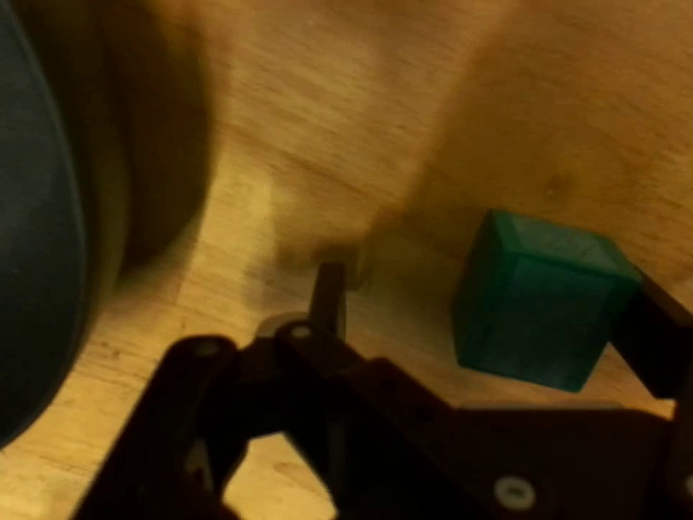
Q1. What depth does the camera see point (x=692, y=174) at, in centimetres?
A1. 13.5 cm

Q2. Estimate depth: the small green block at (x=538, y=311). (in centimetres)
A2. 13.1 cm

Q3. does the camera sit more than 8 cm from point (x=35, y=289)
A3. yes

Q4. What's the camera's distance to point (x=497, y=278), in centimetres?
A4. 12.8 cm

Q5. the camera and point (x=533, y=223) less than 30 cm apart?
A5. yes

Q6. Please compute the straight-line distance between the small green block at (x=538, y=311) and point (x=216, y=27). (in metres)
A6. 0.109 m

